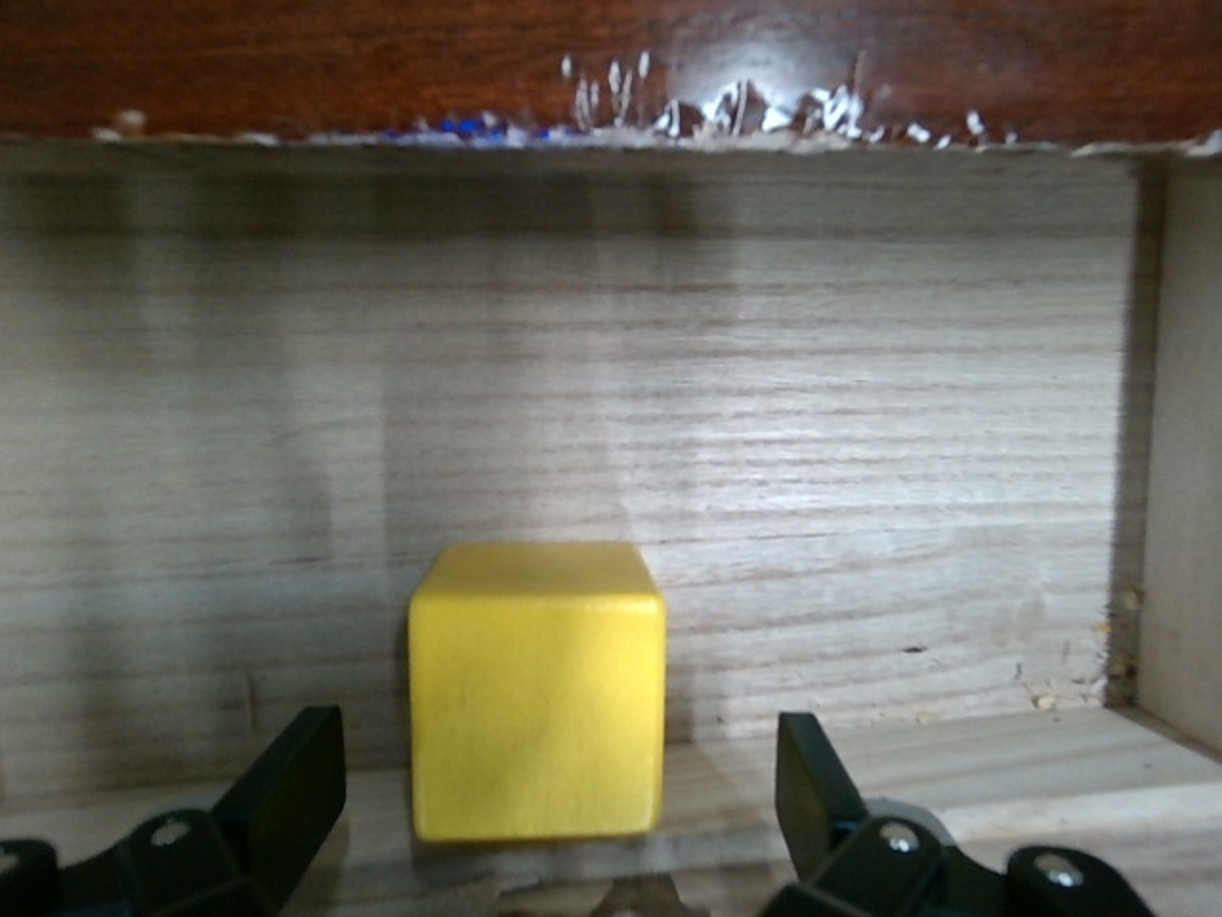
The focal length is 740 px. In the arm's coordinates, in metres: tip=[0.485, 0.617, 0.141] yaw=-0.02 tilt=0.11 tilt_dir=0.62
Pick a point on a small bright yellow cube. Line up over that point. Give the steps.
Small bright yellow cube: pixel (539, 686)
Spot straight below the gripper: (567, 730)
Error right in the image ~ -0.006 m
Error up in the image ~ 0.017 m
Image right, in the arm's axes = (cos(yaw), sin(yaw)) = (cos(-0.02), sin(-0.02)) = (1.000, -0.020)
Image up, in the arm's axes = (-sin(yaw), cos(yaw)) = (0.020, 1.000)
Move = error right * image right + error up * image up = -0.006 * (1.000, -0.020) + 0.017 * (0.020, 1.000) = (-0.006, 0.017) m
Goal = tip + move = (0.485, 0.617) + (-0.006, 0.017) = (0.479, 0.634) m
Distance to move = sqrt((-0.006)**2 + 0.017**2) = 0.018 m
Lined up before moving (within 0.02 m)? 0.018 < 0.02, so yes
